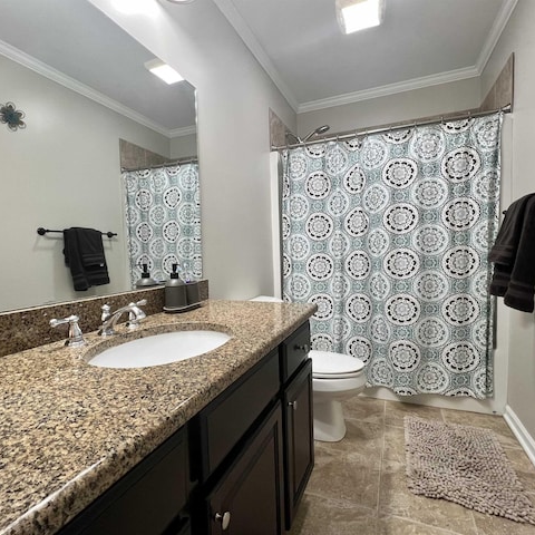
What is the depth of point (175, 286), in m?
1.258
